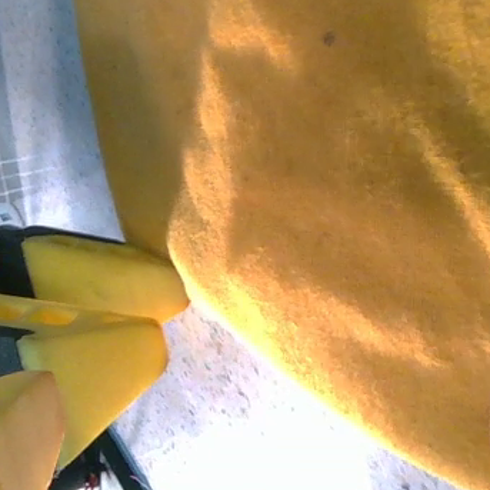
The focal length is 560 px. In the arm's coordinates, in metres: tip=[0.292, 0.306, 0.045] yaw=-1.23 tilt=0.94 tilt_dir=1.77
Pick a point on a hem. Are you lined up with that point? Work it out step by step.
Hem: at (265, 336)
Going straight down, the gripper lands at: (396, 337)
Offset right in the picture ≈ -0.037 m
Offset up in the picture ≈ -0.019 m
Picture right, in the arm's axes = (cos(yaw), sin(yaw)) = (cos(-1.23), sin(-1.23)) = (0.334, -0.942)
Picture up, in the arm's axes = (-sin(yaw), cos(yaw)) = (0.942, 0.334)
Move = offset right * picture right + offset up * picture up = -0.037 * (0.334, -0.942) + (-0.019) * (0.942, 0.334) = (-0.030, 0.029) m
Goal = tip + move = (0.292, 0.306) + (-0.030, 0.029) = (0.262, 0.335) m
Length of the move = sqrt((-0.030)^2 + 0.029^2) = 0.042 m
Lined up (within 0.02 m)? 0.042 >= 0.02, so no
